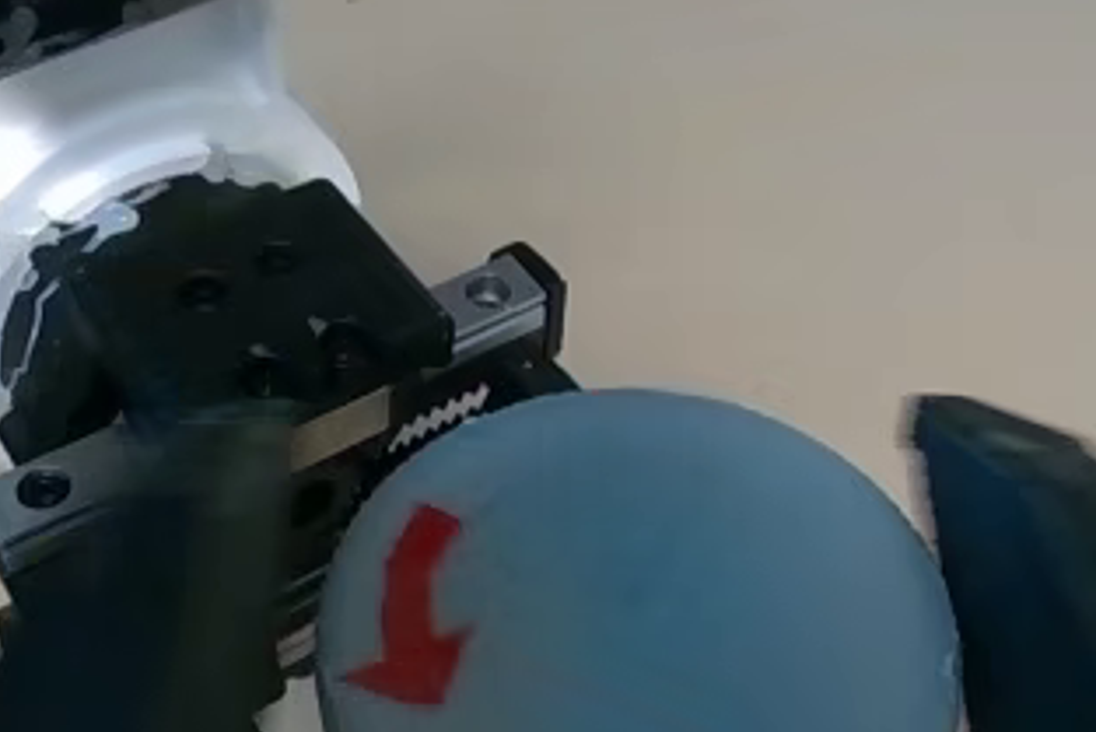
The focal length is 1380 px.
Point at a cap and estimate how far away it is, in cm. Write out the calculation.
Location: (635, 646)
Edge pixels: (320, 705), (961, 705)
Size in the image = 961 - 320 = 641 px
Physical size ≈ 5.0 cm
Distance from the camera = focal length × physical size / size in the image = 1380 × 5.0 / 641 = 10.8 cm
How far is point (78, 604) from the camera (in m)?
0.093
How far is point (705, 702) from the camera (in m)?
0.105
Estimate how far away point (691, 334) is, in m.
0.407
